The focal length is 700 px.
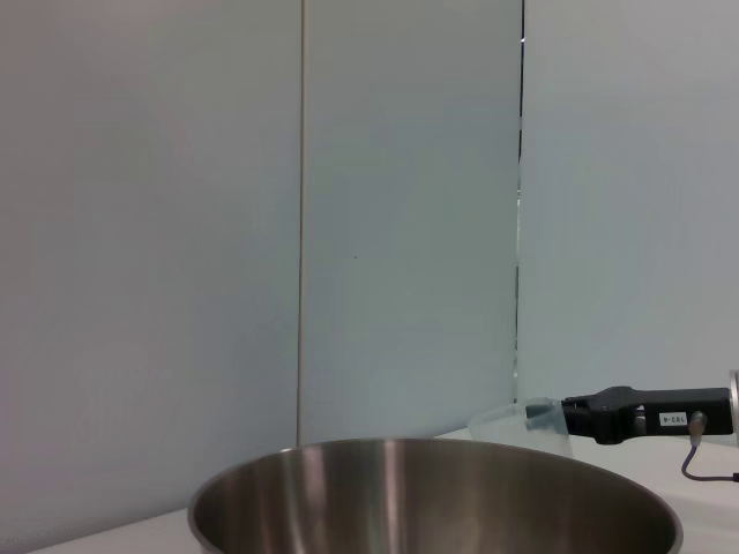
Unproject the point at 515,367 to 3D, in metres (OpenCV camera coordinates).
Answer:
(0.207, 0.118, 0.951)

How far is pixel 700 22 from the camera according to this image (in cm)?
79.0

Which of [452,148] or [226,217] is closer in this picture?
[226,217]

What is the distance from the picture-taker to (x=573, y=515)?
1.246ft

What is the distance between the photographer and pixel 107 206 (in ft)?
1.691

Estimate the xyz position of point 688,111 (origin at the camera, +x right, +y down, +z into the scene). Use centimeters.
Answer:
(36.6, -18.9, 79.6)

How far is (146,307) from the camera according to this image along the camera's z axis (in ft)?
1.772

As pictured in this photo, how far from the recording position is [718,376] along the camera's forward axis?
771 mm

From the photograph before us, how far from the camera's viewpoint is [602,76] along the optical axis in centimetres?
87.0

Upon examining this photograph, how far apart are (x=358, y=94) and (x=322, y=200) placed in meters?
0.122

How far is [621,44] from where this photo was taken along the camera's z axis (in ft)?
2.797

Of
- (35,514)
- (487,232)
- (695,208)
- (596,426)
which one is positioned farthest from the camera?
(487,232)

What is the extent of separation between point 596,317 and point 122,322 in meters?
0.579

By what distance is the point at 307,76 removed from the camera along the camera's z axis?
66.1cm

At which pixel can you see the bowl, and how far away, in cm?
(427, 496), 42.3 cm

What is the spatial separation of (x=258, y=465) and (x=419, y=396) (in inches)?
17.24

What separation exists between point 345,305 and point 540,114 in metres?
0.414

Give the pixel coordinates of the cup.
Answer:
[517,417]

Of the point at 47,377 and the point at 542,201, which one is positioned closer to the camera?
the point at 47,377
